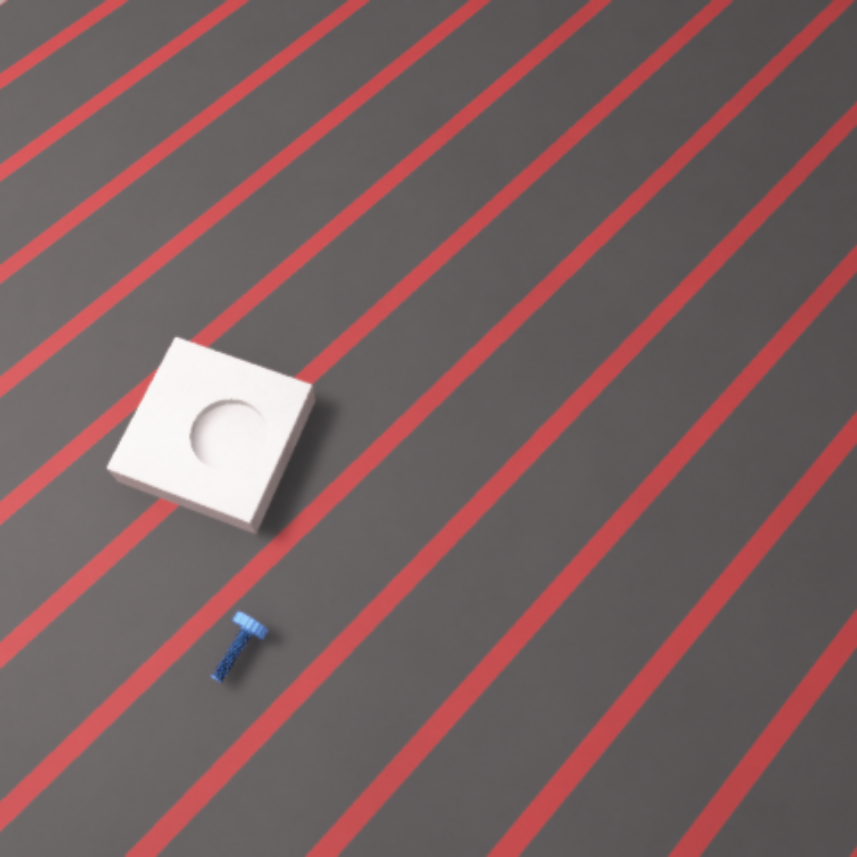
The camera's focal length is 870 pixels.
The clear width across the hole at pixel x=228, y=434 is 1.3 inches.
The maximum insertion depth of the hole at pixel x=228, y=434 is 0.2 inches.
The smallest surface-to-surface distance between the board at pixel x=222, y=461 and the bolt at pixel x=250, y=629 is 1.4 inches.
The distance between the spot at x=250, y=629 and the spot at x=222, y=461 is 2.8 inches.
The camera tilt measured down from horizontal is 68°.
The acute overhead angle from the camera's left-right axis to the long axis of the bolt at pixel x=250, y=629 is 61°.
